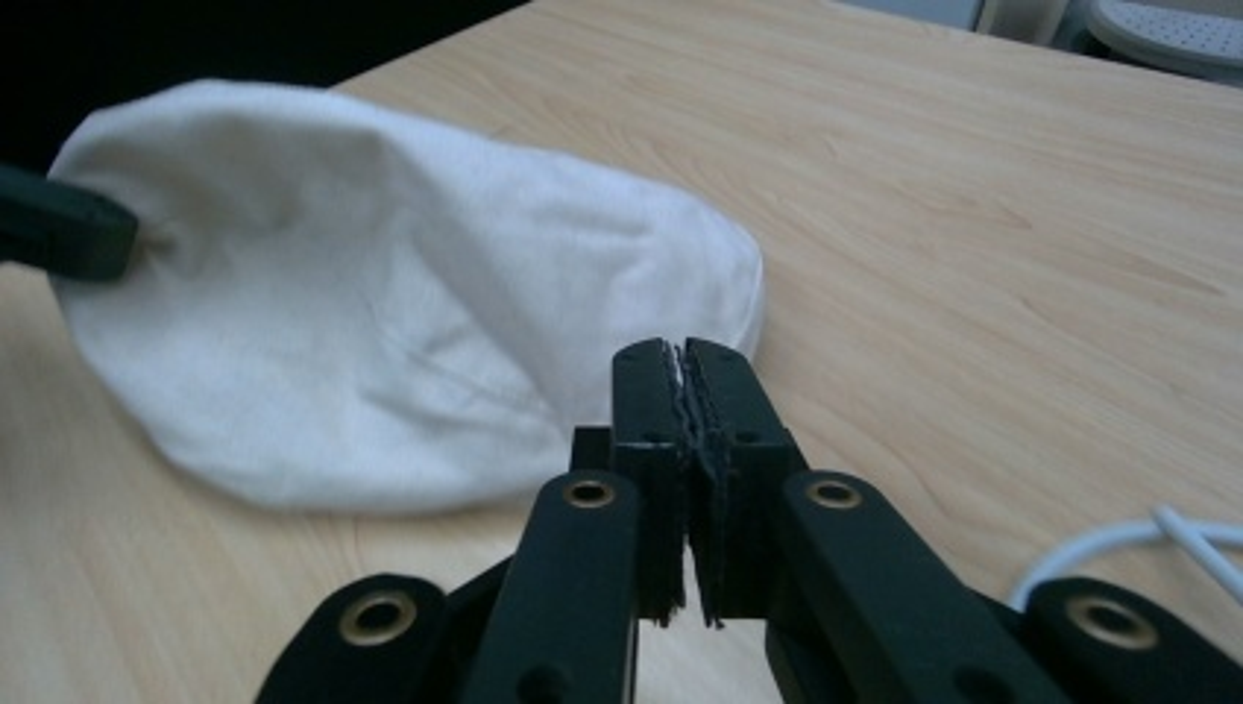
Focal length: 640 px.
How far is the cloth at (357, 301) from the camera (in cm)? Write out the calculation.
True span: about 22.0 cm
Opposite edges: (69, 281), (757, 330)
Apparent span = sqrt((757 - 69)^2 + (330 - 281)^2) = 690 px
Distance from the camera = focal length * true span / apparent span = 640 * 22.0 / 690 = 20.4 cm
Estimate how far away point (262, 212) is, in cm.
20.4
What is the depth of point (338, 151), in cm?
19.1
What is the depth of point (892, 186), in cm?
31.1
